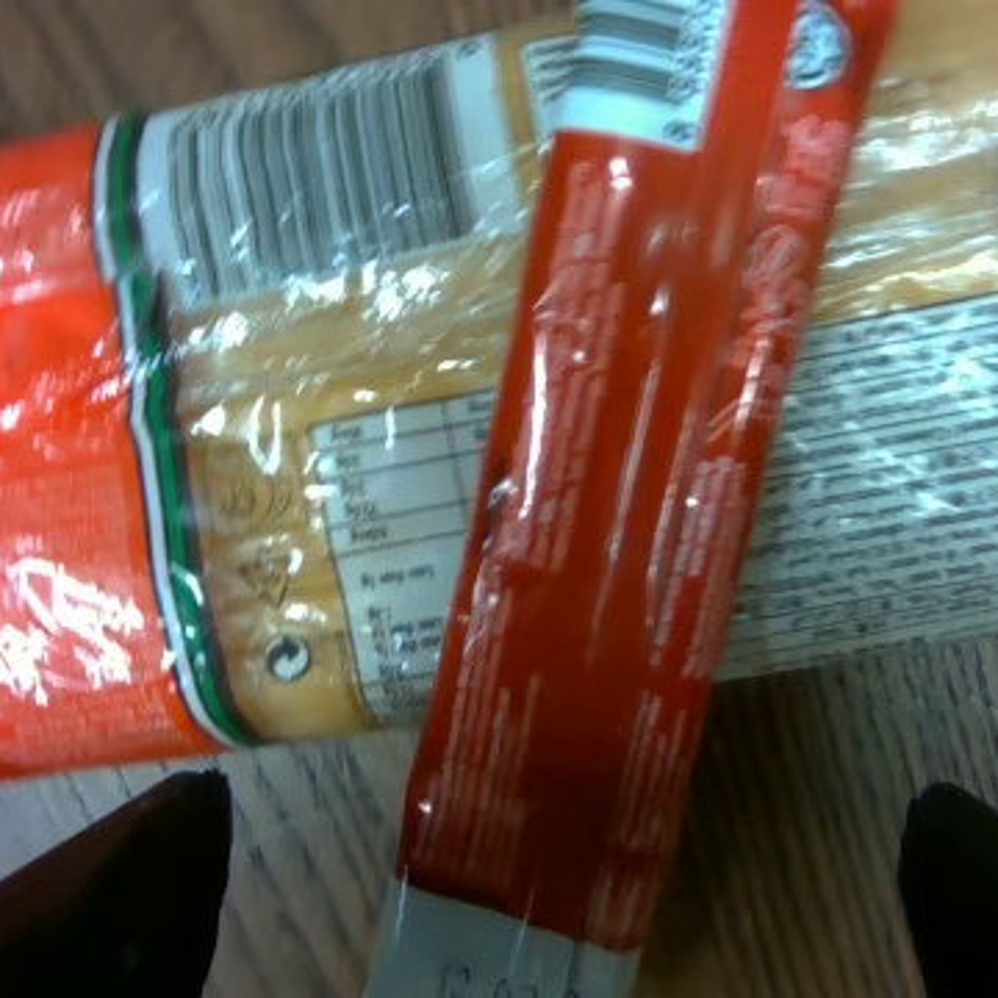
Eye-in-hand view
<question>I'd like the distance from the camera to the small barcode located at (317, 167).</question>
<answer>10.3 centimetres</answer>
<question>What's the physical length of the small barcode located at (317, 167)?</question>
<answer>3.4 centimetres</answer>
